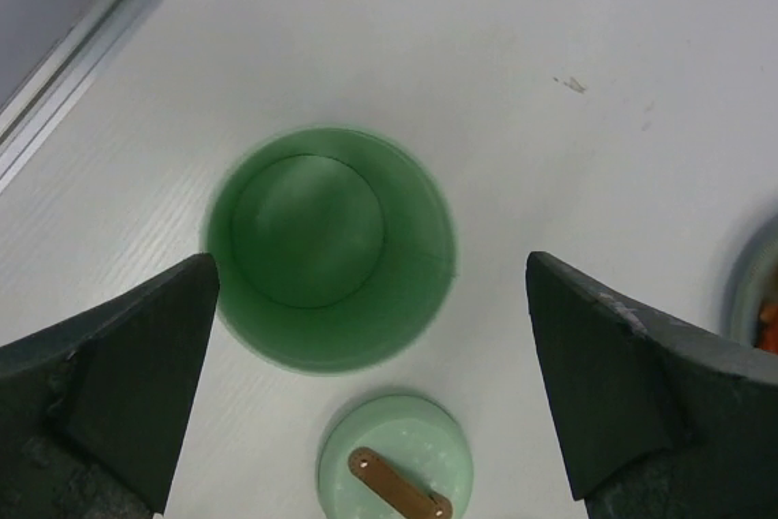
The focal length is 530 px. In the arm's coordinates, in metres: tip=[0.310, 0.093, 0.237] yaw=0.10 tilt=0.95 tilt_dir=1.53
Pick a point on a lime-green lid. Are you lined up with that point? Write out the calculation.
Lime-green lid: at (418, 439)
Spot straight below the gripper: (311, 241)
Offset right in the picture ≈ 0.070 m
Offset up in the picture ≈ -0.132 m
Picture right, in the arm's axes = (cos(yaw), sin(yaw)) = (cos(0.10), sin(0.10)) = (0.995, 0.100)
Picture up, in the arm's axes = (-sin(yaw), cos(yaw)) = (-0.100, 0.995)
Move = offset right · picture right + offset up · picture up = 0.070 · (0.995, 0.100) + (-0.132) · (-0.100, 0.995) = (0.083, -0.124) m
Goal = tip + move = (0.310, 0.093) + (0.083, -0.124) = (0.393, -0.031) m
Length of the move = √(0.083² + (-0.124)²) = 0.149 m
Lined up (within 0.02 m)? 0.149 ≥ 0.02, so no
